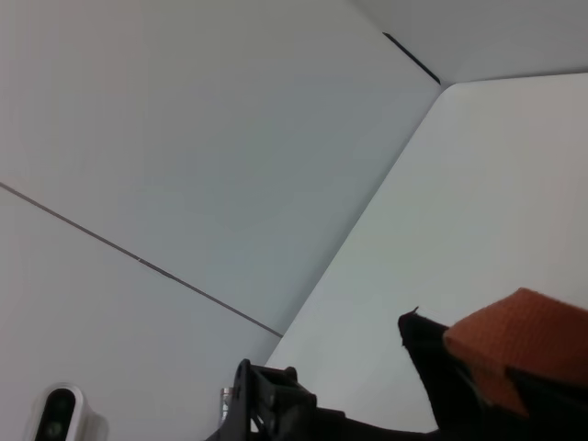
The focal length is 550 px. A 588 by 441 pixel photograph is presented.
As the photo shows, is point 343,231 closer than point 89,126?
No

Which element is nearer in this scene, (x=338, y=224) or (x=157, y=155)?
(x=157, y=155)

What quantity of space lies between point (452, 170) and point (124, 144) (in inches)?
14.83

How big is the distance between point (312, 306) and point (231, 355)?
13.1cm

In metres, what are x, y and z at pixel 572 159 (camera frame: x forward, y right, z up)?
(0.492, 0.239, 0.055)

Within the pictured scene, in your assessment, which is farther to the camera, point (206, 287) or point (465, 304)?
point (206, 287)

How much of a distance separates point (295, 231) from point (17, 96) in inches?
14.15

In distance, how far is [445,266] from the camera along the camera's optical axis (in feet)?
1.809

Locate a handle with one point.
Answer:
(57, 415)

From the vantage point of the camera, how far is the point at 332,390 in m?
0.609

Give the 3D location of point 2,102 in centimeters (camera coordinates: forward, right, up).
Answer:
(59.0, -31.3, 12.6)

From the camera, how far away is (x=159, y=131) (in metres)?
0.655

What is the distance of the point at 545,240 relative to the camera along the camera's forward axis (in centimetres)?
46.6

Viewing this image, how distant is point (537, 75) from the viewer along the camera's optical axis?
2.013 feet

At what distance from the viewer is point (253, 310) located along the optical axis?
746mm

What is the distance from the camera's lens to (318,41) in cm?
70.2

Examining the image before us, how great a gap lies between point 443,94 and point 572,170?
301 millimetres

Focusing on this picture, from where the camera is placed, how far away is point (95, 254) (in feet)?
2.160
